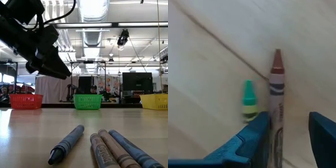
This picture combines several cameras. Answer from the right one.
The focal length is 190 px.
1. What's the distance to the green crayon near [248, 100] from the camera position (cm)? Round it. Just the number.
11
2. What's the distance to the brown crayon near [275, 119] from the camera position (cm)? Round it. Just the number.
10
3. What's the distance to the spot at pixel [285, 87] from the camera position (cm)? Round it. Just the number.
11
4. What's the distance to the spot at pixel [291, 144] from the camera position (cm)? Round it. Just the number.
12
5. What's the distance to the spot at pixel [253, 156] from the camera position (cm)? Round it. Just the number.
6
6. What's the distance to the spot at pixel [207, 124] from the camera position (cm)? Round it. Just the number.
12
